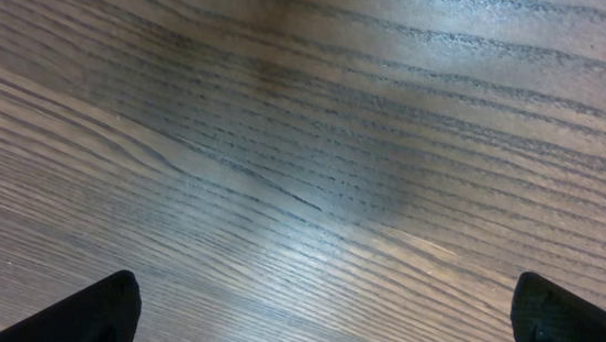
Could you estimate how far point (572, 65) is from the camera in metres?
0.117

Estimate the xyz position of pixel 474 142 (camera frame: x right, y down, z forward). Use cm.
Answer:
(6.6, -1.1, 13.4)

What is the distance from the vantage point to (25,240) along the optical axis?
18.2cm

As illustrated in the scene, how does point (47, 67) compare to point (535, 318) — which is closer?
point (535, 318)

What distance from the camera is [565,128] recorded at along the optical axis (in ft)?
0.419

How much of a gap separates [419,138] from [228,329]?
0.480 ft

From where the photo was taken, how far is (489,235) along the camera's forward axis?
6.05 inches

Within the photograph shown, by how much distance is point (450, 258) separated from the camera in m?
0.162

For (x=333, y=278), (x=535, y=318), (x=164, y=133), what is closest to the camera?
(x=535, y=318)

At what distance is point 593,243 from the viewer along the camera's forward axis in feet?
0.492

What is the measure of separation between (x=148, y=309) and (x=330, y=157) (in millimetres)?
136

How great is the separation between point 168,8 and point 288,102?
5.2 centimetres

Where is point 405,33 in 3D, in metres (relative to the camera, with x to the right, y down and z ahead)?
(0.035, -0.047, 0.118)

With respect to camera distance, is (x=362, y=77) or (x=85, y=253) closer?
(x=362, y=77)

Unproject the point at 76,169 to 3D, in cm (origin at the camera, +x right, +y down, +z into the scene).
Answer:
(-9.9, -0.1, 15.9)

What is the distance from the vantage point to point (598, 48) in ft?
0.373

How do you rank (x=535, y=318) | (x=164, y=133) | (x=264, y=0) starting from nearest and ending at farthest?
(x=535, y=318) → (x=264, y=0) → (x=164, y=133)

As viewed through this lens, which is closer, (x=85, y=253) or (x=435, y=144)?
(x=435, y=144)

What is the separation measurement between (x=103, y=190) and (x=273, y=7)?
0.111 metres

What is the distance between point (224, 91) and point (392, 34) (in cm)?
6.4

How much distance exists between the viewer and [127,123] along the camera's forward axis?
0.146 m

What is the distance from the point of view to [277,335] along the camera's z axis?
0.198 metres

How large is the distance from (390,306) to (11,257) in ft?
0.641
